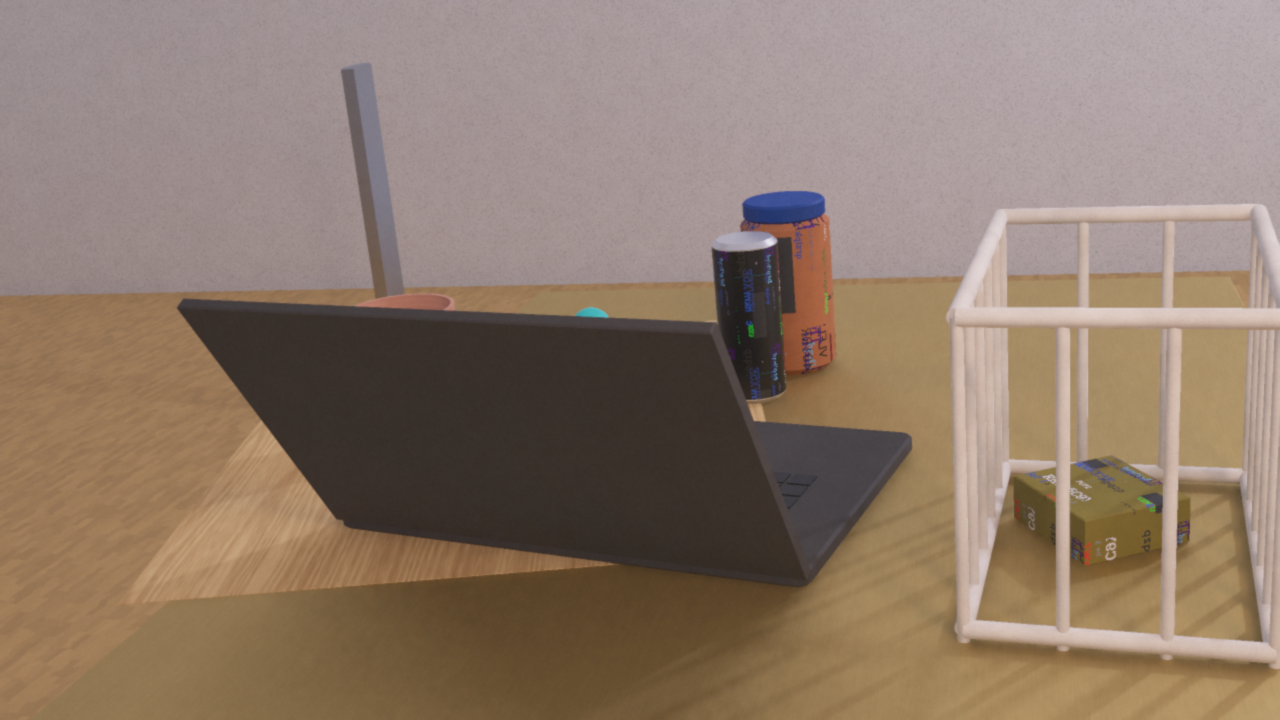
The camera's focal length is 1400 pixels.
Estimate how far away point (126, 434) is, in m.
3.445
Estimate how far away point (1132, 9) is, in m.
3.805
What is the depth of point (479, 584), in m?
0.870
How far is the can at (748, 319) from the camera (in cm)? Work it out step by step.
Actual span ≈ 13.9 cm
Endpoints: (743, 232), (754, 403)
Apparent span = √((754 − 743)² + (403 − 232)²) = 171 px
Distance = focal length × actual span / apparent span = 1400 × 13.9 / 171 = 113.8 cm
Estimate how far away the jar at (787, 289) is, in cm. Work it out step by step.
Actual span ≈ 15.6 cm
Endpoints: (783, 191), (792, 374)
Apparent span = √((792 − 783)² + (374 − 191)²) = 183 px
Distance = focal length × actual span / apparent span = 1400 × 15.6 / 183 = 119.3 cm
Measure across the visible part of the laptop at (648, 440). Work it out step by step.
Actual span ≈ 43.8 cm
Endpoints: (236, 386), (893, 473)
Apparent span = √((893 − 236)² + (473 − 386)²) = 663 px
